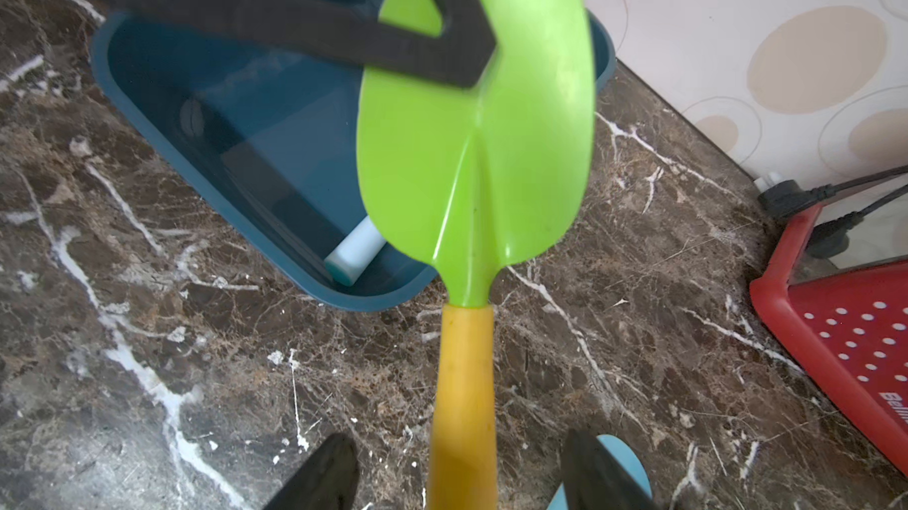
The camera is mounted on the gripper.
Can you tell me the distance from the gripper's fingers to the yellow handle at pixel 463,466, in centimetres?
0.5

